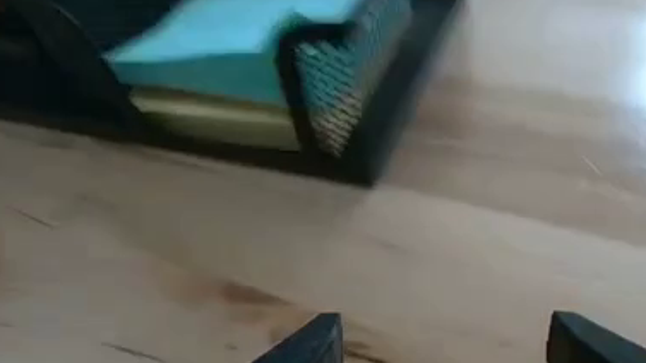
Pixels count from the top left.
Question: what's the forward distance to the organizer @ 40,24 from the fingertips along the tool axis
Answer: 80 mm

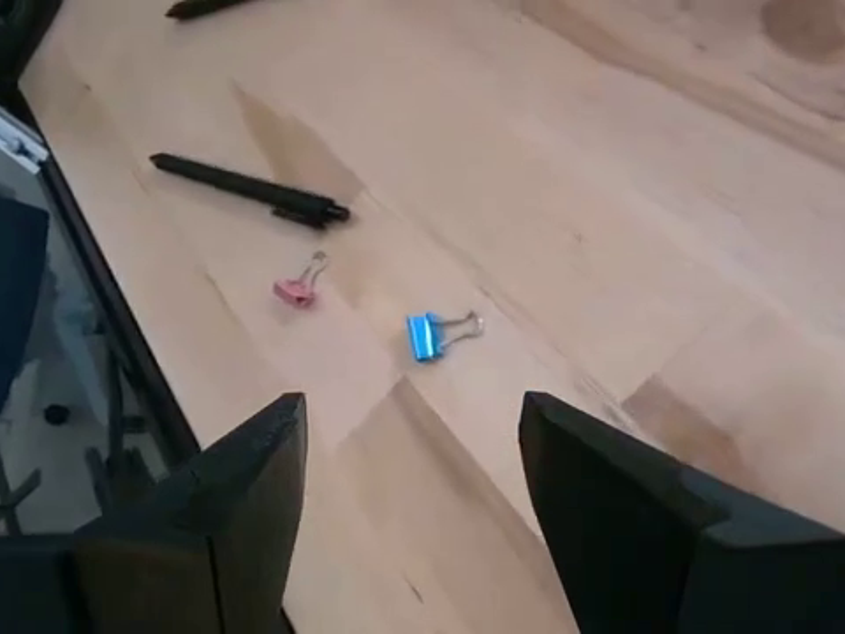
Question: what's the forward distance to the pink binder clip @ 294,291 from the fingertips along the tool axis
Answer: 126 mm

